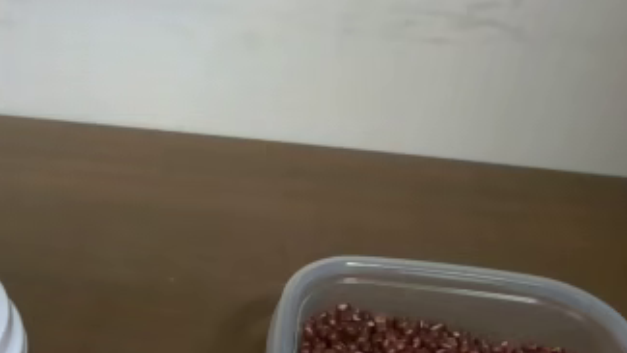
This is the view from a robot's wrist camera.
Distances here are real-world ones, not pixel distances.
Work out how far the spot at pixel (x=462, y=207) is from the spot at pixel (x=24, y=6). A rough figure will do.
44cm

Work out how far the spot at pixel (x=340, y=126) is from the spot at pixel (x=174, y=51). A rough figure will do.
17cm

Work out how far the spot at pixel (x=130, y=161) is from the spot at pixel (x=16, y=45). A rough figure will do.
17cm

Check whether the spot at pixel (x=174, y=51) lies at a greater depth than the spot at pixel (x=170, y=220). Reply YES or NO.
YES

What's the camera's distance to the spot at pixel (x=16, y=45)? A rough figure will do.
60cm

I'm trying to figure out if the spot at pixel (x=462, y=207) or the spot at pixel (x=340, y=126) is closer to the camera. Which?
The spot at pixel (x=462, y=207)

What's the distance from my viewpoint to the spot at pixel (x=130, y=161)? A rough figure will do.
56cm

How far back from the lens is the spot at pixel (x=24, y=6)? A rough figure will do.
59cm

